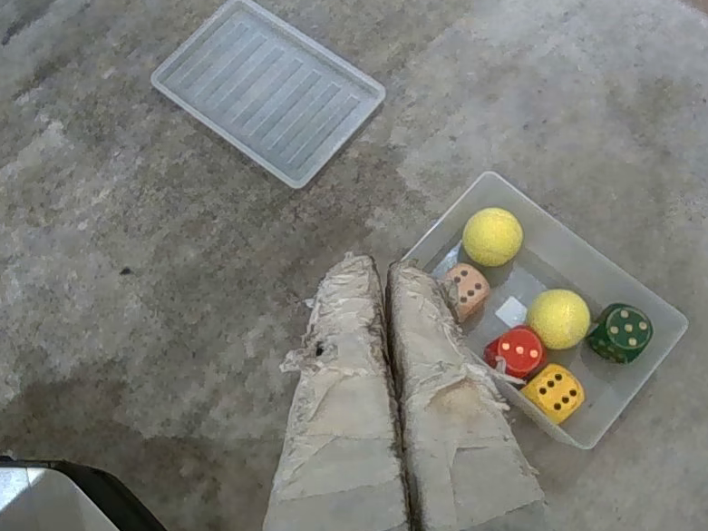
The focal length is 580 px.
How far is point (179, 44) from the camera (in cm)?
78.8
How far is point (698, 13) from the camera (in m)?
0.756
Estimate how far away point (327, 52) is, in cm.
76.1
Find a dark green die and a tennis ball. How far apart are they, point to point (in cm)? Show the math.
Dark green die: pixel (621, 335), depth ≈ 59.9 cm
Tennis ball: pixel (492, 232), depth ≈ 62.5 cm
Gap across the image ≈ 16.7 cm
Depth gap = 62.5 − 59.9 = 2.6 cm
Distance = √(gap across the image² + depth gap²) = √(16.7² + 2.6²) = 16.9 cm
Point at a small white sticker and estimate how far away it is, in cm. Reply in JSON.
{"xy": [512, 312], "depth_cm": 65.7}
